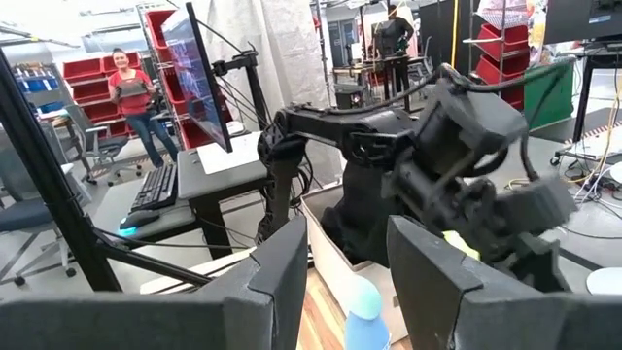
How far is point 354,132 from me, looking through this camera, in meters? roughly 0.383 meters
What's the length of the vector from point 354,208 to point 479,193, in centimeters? roughly 23.2 centimeters
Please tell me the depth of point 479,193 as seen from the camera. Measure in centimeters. roughly 29.3 centimeters
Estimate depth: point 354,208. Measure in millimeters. roughly 503 millimeters
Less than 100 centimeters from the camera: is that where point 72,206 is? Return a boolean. true
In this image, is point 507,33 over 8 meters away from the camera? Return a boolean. false
